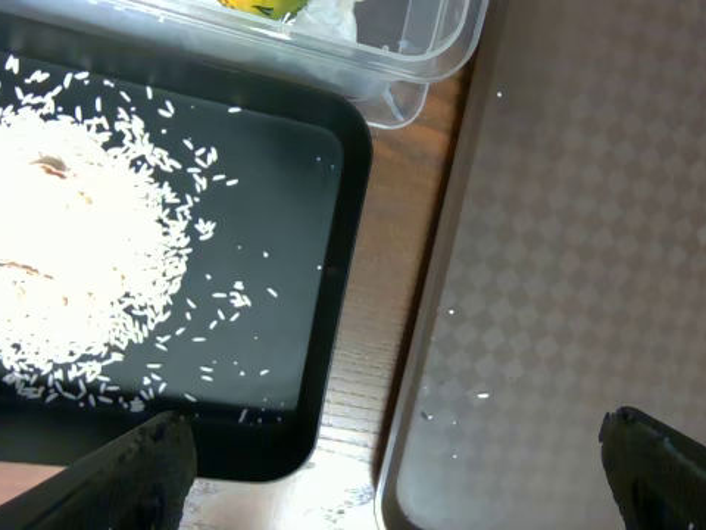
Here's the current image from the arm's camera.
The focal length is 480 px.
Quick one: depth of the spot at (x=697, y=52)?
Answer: About 265 mm.
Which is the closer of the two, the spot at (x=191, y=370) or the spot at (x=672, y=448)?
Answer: The spot at (x=672, y=448).
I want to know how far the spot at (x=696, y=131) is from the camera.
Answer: About 272 mm.
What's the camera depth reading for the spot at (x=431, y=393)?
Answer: About 278 mm.
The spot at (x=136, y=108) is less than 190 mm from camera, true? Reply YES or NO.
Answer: NO.
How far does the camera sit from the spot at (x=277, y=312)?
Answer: About 263 mm.
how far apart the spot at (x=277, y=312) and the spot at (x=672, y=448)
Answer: About 215 mm.
